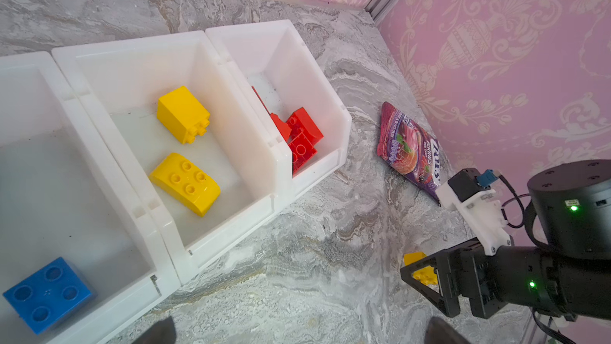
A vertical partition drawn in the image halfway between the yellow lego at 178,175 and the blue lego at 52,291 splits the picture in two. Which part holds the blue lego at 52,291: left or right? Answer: left
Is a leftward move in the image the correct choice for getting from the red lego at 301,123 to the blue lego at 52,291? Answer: yes
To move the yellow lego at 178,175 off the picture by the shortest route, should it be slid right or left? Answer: left
